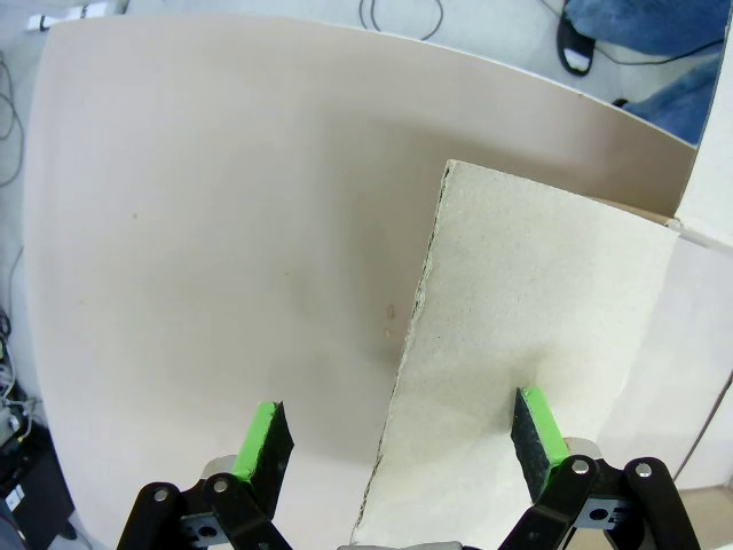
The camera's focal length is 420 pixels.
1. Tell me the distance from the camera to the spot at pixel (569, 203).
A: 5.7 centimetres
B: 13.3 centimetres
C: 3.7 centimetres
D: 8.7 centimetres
B: 13.3 centimetres
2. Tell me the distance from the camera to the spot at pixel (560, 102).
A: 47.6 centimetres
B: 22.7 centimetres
B: 22.7 centimetres
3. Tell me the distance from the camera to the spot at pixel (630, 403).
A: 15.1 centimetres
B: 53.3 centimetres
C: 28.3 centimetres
C: 28.3 centimetres
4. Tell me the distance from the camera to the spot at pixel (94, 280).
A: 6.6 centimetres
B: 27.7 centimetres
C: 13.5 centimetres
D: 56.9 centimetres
B: 27.7 centimetres
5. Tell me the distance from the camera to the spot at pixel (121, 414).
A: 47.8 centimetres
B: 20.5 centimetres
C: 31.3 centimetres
C: 31.3 centimetres
